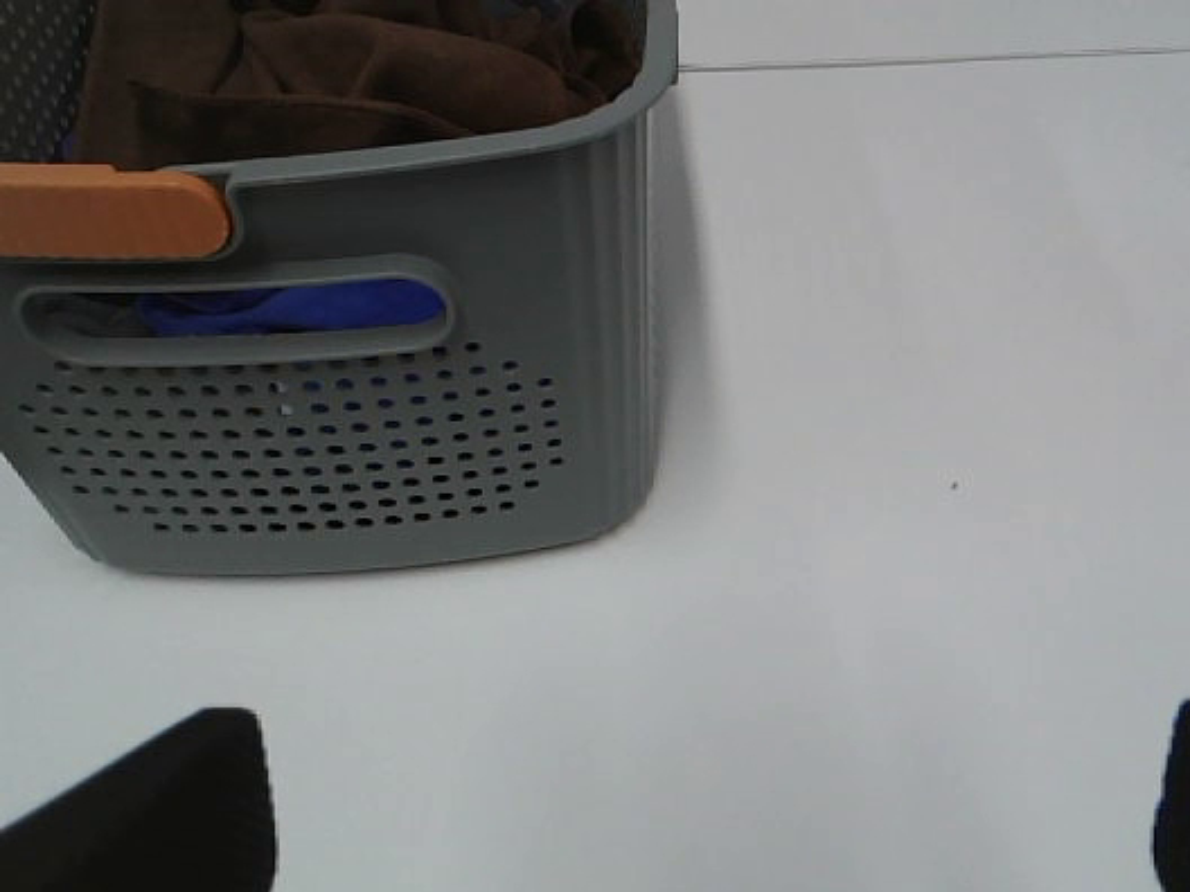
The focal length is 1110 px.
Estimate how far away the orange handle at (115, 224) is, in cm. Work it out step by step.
Actual size ≈ 2.4 cm
Edge pixels: (115, 259), (117, 169)
Apparent size = √((117 − 115)² + (259 − 169)²) = 90 px
Distance = focal length × actual size / apparent size = 1110 × 2.4 / 90 = 29.6 cm
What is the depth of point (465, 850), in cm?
36.9
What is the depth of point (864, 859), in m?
0.368
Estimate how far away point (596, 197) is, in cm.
32.3
